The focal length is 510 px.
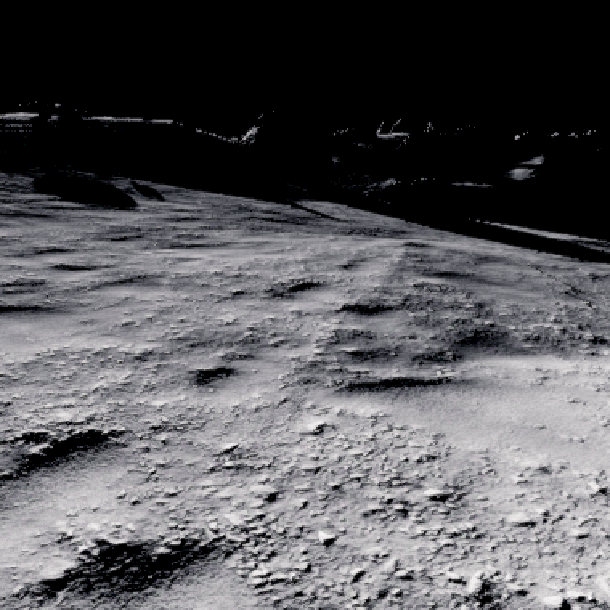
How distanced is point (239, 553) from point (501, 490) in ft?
4.26

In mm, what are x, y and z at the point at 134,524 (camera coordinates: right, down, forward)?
(-765, 983, 2162)

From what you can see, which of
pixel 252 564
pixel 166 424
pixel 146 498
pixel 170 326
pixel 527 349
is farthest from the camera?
pixel 527 349

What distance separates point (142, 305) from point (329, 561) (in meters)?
4.01

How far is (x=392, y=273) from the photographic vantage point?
7.31 m

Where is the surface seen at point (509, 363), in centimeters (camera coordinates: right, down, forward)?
(171, 52, 463)

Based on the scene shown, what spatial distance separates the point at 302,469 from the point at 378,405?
95 centimetres

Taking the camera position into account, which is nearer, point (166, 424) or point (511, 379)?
point (166, 424)

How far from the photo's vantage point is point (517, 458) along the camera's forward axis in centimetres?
283

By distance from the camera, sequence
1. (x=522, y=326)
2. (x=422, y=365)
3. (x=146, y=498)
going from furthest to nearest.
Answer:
(x=522, y=326)
(x=422, y=365)
(x=146, y=498)

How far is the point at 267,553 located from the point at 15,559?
103cm

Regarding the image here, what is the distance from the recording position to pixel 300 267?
744cm

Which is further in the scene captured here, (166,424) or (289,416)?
(289,416)

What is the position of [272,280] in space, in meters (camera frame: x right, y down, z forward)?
(-0.45, -0.31, 6.68)

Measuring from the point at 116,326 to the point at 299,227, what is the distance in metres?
7.87

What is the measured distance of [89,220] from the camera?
10052mm

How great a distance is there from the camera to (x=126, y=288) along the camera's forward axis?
604cm

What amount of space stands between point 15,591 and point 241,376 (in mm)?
2260

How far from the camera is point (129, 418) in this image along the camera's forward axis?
3.09m

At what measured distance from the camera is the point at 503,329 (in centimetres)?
563

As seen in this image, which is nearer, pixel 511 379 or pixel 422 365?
pixel 511 379

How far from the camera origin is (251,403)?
342 cm

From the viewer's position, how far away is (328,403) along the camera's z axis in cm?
345
